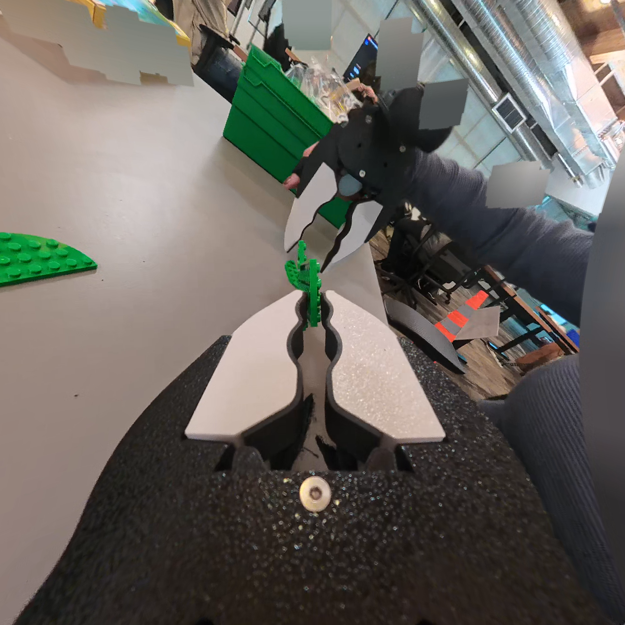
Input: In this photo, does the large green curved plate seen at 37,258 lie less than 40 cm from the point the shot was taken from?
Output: yes
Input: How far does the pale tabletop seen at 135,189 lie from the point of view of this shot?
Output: roughly 23.0 cm
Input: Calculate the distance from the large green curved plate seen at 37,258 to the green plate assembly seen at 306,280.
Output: roughly 14.7 cm
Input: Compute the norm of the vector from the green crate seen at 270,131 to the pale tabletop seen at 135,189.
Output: roughly 28.9 cm
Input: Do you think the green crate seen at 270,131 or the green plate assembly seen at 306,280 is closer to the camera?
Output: the green plate assembly
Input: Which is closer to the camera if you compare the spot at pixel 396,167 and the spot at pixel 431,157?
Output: the spot at pixel 396,167
